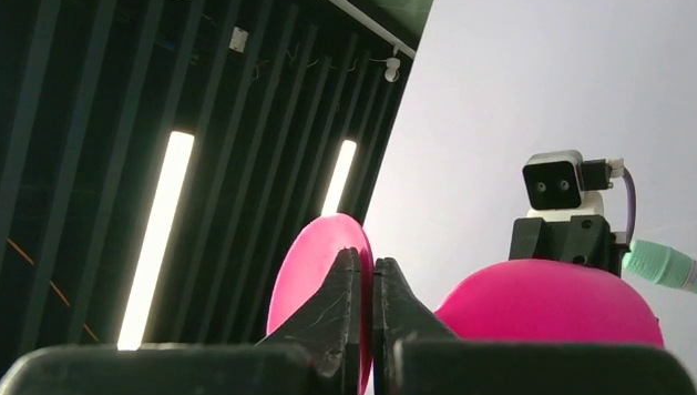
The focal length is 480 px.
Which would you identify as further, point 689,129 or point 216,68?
point 216,68

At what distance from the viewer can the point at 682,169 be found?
28.29 inches

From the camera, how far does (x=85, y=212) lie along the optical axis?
1.772m

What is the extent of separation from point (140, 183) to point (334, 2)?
3.732 ft

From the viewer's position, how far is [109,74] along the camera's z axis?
170.2 cm

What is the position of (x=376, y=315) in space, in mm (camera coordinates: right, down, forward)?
(6, 23, 94)

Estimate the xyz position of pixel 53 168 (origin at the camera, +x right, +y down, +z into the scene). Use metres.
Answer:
(-0.968, -0.096, 1.638)

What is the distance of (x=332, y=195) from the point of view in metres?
2.705

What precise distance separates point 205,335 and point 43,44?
143.3cm

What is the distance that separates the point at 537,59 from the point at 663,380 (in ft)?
3.048

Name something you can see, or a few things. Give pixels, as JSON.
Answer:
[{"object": "bowl", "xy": [550, 302]}]

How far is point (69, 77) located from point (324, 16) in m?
1.126

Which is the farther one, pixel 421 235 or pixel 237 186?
pixel 237 186

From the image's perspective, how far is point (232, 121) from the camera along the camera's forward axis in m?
2.036

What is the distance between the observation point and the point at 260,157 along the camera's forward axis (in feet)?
7.460

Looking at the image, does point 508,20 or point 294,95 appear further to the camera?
point 294,95

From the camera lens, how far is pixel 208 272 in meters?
2.238

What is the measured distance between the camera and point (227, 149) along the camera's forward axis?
6.752 ft
